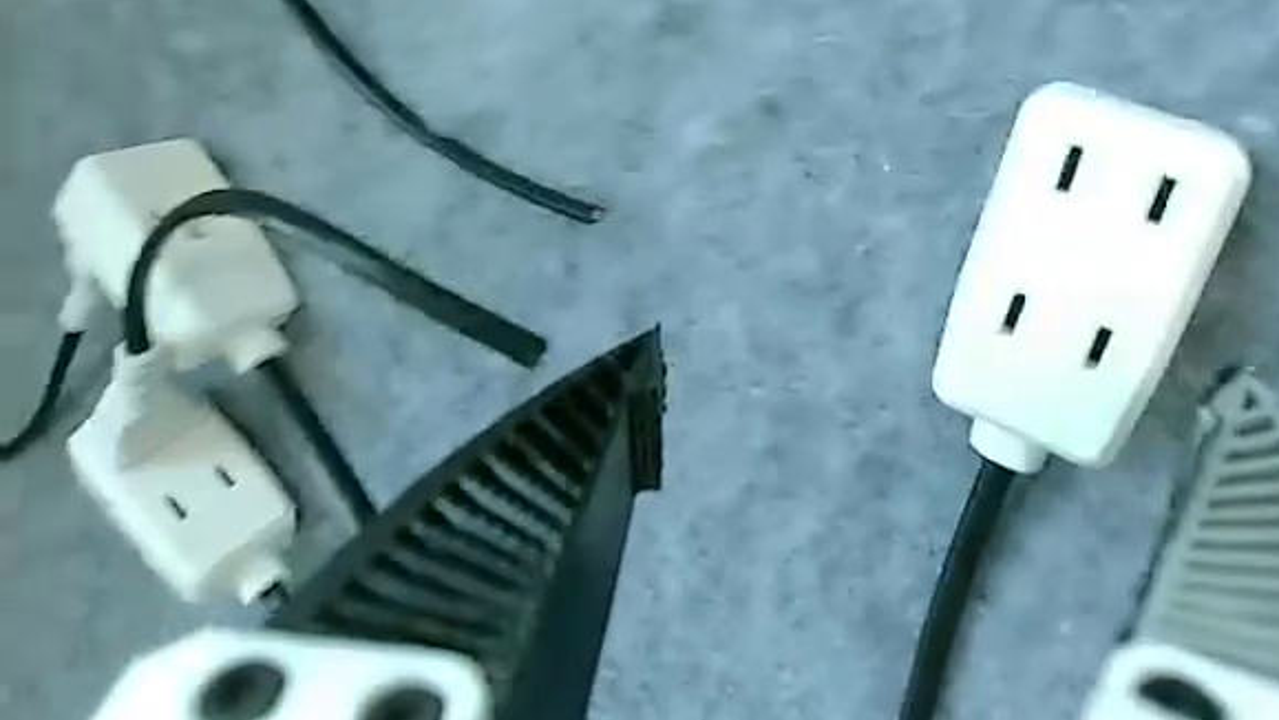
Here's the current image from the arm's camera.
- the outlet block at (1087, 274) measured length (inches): 2.0
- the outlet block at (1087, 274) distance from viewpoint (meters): 0.137
